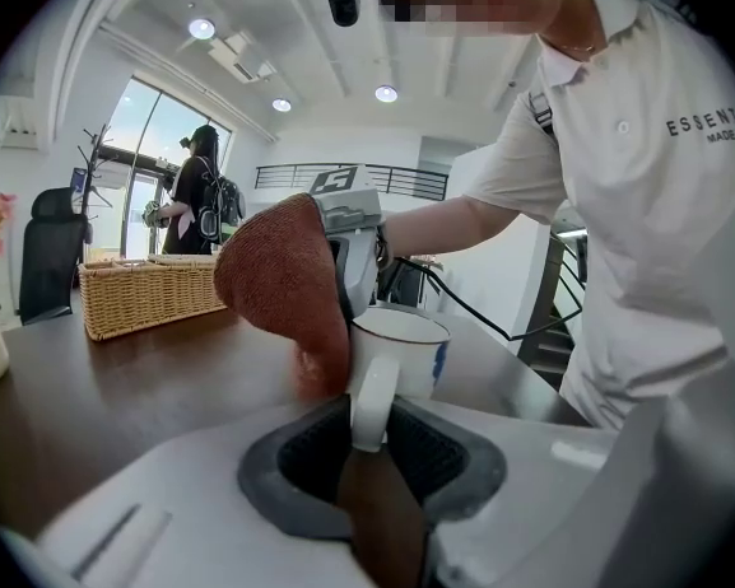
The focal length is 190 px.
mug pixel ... x=405, y=353
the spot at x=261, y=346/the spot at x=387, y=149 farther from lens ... spot at x=387, y=149
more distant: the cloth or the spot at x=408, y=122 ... spot at x=408, y=122
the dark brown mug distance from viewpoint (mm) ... No dark brown mug in view
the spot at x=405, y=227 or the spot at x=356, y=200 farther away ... spot at x=405, y=227
